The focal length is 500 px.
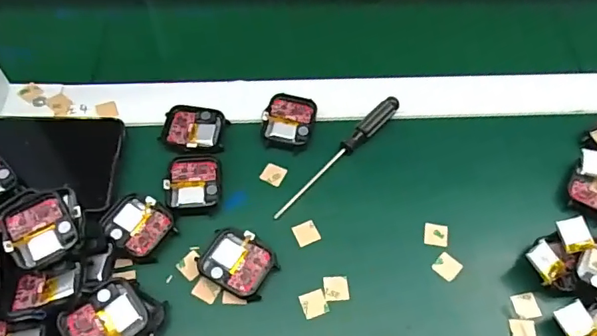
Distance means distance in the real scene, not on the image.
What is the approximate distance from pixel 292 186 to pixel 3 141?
25.8cm

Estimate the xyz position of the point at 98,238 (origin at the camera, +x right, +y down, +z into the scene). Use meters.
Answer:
(-0.124, 0.044, 0.309)

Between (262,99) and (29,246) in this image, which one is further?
(262,99)

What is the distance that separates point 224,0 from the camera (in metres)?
0.913

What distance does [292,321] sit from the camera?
0.307m

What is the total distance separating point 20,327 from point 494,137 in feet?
1.117

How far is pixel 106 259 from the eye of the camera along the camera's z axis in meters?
0.303

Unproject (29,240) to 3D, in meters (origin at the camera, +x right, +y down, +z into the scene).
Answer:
(-0.159, 0.043, 0.295)

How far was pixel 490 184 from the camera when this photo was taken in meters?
0.361

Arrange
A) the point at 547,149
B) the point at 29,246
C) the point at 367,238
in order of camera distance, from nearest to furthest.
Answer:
the point at 29,246 < the point at 367,238 < the point at 547,149

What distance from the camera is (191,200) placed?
339 millimetres

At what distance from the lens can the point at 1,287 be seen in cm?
28.2

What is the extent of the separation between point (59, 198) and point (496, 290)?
280 mm

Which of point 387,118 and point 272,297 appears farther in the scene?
point 387,118

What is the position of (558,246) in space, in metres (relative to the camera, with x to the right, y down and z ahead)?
(0.168, 0.051, 0.322)

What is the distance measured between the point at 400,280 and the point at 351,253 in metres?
0.036

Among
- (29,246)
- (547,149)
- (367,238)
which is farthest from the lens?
(547,149)

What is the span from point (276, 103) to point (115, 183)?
131 millimetres

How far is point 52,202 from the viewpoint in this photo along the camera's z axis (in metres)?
0.306

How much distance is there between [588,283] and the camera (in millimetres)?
308

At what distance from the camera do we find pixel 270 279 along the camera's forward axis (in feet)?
1.048

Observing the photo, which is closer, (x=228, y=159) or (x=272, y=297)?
(x=272, y=297)

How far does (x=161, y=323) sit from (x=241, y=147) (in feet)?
0.436
